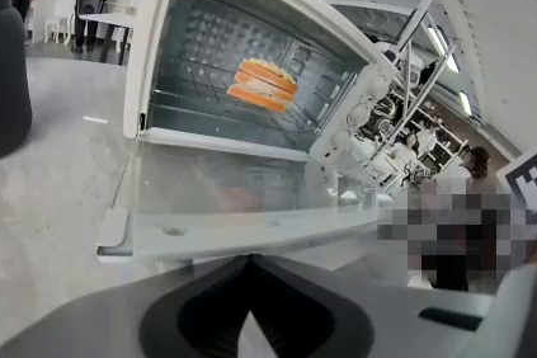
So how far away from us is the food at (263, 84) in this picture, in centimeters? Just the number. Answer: 30.1
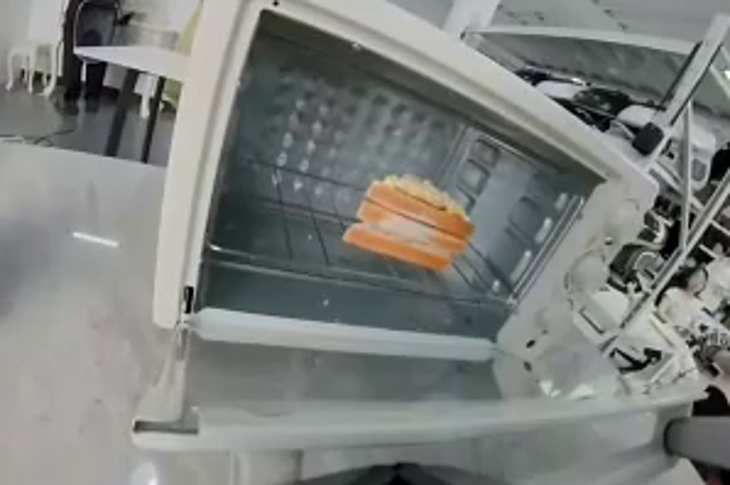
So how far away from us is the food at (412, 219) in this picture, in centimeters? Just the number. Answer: 32.6
